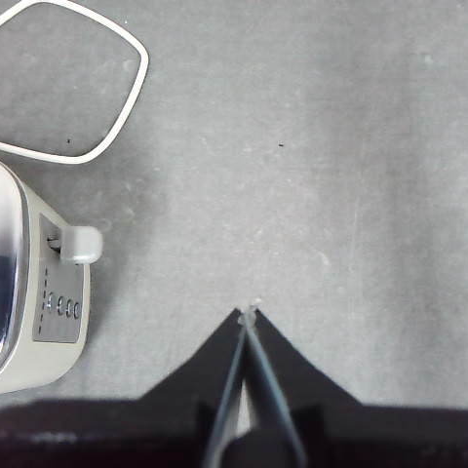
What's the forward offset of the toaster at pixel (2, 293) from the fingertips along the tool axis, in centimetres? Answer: That'd be 10.5 cm.
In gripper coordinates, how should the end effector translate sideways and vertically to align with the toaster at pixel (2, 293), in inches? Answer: Move the gripper 5.6 in left and 2.0 in down.
